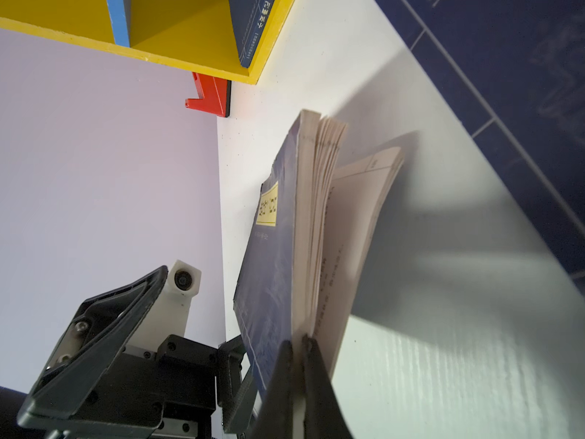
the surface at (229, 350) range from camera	23.0 centimeters.
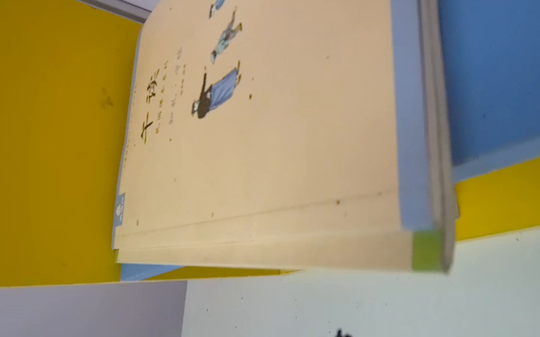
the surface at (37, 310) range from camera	52.8 centimeters.
